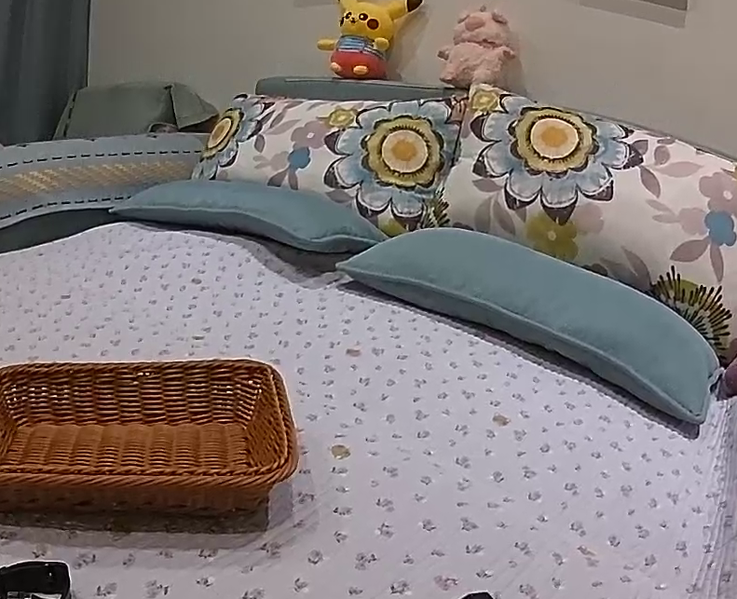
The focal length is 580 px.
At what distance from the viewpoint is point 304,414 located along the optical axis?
597 millimetres

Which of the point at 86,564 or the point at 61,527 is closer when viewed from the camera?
the point at 86,564

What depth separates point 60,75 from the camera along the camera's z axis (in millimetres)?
2254

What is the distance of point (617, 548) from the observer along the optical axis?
471 mm

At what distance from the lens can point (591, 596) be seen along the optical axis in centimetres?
39.3

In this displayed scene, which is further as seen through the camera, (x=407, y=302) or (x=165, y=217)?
(x=165, y=217)

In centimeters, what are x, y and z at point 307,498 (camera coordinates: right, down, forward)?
(-4.8, 16.7, 45.9)

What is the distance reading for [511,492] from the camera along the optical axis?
521mm

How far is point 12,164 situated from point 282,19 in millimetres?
973

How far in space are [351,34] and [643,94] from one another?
75.7 cm

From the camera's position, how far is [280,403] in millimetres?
485

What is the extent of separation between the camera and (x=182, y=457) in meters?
0.469

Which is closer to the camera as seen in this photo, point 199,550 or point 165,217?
point 199,550

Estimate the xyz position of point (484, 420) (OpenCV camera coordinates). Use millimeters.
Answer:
(140, 135, 655)

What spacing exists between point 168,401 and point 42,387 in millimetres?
130

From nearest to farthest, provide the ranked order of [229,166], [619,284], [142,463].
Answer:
[142,463] < [619,284] < [229,166]

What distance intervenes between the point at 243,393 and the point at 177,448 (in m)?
0.089

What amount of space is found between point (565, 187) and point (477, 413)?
0.530m

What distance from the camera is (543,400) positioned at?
717 mm

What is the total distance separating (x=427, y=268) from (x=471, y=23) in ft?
2.408

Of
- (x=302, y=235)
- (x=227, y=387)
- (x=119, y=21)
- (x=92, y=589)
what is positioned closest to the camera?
(x=92, y=589)

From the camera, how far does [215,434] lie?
1.693 ft

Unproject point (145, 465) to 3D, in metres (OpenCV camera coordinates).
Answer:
(-0.190, 0.141, 0.450)
